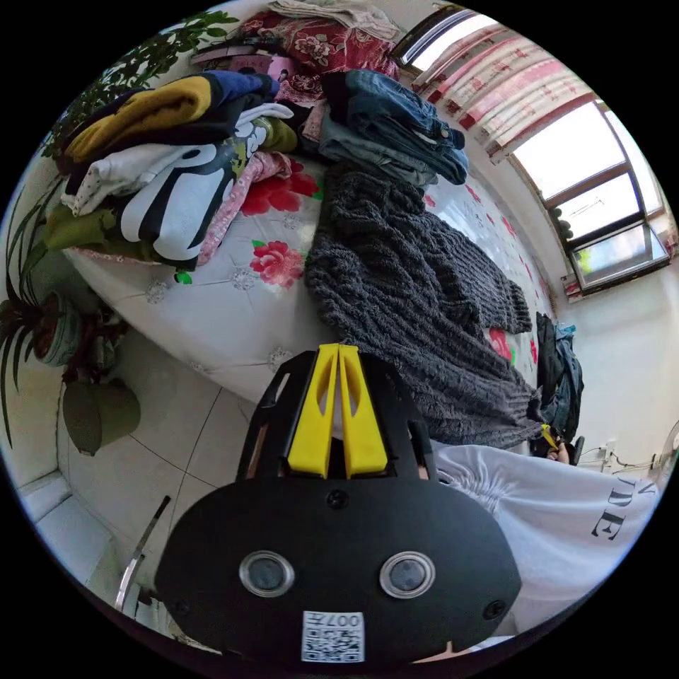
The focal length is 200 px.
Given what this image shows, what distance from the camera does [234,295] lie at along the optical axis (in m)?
0.23

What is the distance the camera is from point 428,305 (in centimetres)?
32.1

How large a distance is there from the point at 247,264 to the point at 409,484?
295 mm

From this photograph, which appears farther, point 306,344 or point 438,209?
point 438,209

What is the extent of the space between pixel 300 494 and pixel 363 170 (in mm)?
483

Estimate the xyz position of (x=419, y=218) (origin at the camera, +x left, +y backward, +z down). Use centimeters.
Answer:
(-17.4, -37.4, -28.5)

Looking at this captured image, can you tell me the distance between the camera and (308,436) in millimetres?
70

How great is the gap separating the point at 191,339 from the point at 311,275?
18.4 centimetres

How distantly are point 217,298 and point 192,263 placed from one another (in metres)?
0.06

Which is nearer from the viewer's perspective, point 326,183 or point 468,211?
point 326,183

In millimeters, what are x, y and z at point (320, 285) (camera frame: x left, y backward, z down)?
(29, -267, -83)

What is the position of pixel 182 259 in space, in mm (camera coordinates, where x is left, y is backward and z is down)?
(164, -154, -88)

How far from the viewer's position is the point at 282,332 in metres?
0.25

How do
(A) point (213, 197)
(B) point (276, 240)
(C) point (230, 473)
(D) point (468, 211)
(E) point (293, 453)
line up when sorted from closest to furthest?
(E) point (293, 453) < (A) point (213, 197) < (B) point (276, 240) < (D) point (468, 211) < (C) point (230, 473)

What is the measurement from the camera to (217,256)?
0.754 ft

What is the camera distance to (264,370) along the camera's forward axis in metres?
0.23

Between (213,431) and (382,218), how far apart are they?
1164mm

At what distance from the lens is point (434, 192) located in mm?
563

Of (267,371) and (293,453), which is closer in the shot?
(293,453)

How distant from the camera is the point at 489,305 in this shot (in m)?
0.48

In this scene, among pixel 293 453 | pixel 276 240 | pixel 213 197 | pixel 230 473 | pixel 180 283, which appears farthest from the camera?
pixel 230 473

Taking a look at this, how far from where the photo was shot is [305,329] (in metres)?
0.26

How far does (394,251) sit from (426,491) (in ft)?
1.06
